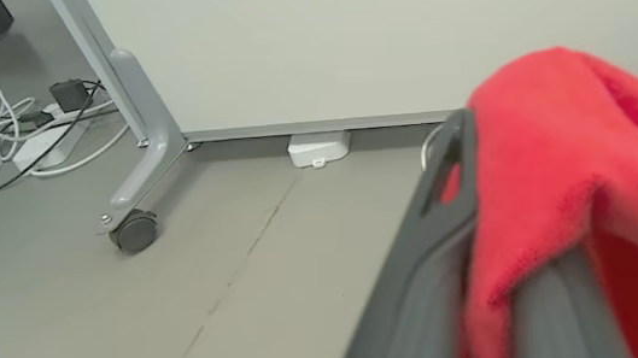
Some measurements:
The distance from the camera to point (x=44, y=286) is 1.04m.
Comparing point (x=596, y=19) and point (x=94, y=285), the more distant object is point (x=94, y=285).
The camera is separated from point (x=245, y=338) by 0.79m.
The actual distance between point (x=44, y=286) and point (x=245, y=338) is close to 0.40m.
Given point (x=162, y=101) and point (x=332, y=30), the farther one from the lens is point (x=162, y=101).
The distance from the camera to point (x=413, y=12) is 0.76m.
